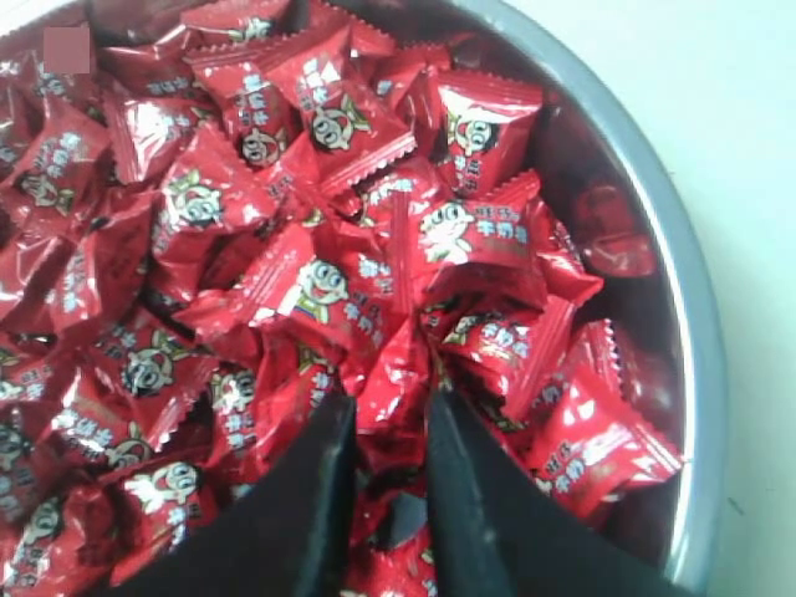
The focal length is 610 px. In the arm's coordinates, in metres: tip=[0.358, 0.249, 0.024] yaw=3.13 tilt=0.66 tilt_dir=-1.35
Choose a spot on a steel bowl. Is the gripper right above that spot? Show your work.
Steel bowl: at (590, 142)
Where the gripper would land: (395, 435)
Error right in the picture ~ 0.044 m
Error up in the picture ~ 0.069 m
Picture right, in the arm's axes = (cos(yaw), sin(yaw)) = (cos(3.13), sin(3.13)) = (-1.000, 0.012)
Picture up, in the arm's axes = (-sin(yaw), cos(yaw)) = (-0.012, -1.000)
Move = error right * picture right + error up * picture up = 0.044 * (-1.000, 0.012) + 0.069 * (-0.012, -1.000) = (-0.045, -0.068) m
Target = tip + move = (0.358, 0.249) + (-0.045, -0.068) = (0.313, 0.181) m
Distance to move = sqrt((-0.045)**2 + (-0.068)**2) = 0.082 m
Lined up (within 0.02 m)? 0.082 >= 0.02, so no
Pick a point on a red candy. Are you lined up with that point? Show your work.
Red candy: at (490, 111)
Where the gripper would land: (395, 435)
Error right in the picture ~ 0.021 m
Error up in the picture ~ 0.081 m
Picture right, in the arm's axes = (cos(yaw), sin(yaw)) = (cos(3.13), sin(3.13)) = (-1.000, 0.012)
Picture up, in the arm's axes = (-sin(yaw), cos(yaw)) = (-0.012, -1.000)
Move = error right * picture right + error up * picture up = 0.021 * (-1.000, 0.012) + 0.081 * (-0.012, -1.000) = (-0.022, -0.081) m
Target = tip + move = (0.358, 0.249) + (-0.022, -0.081) = (0.336, 0.168) m
Distance to move = sqrt((-0.022)**2 + (-0.081)**2) = 0.084 m
Lined up (within 0.02 m)? 0.084 >= 0.02, so no
